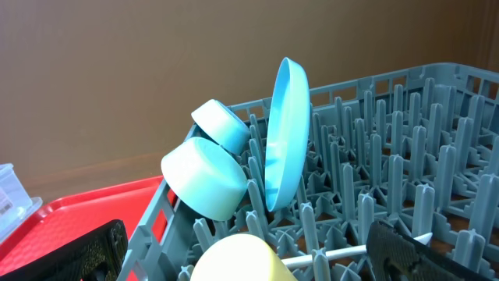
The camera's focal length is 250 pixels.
Which way is the small white bowl at 203,174, left or right of the gripper jaws?
=> Left.
tcp to the small white bowl at 203,174 along the approach axis, how far
(Unit: meters)
=> 0.170 m.
How far are the pincers' tips from the yellow cup, in meters?
=> 0.078 m.
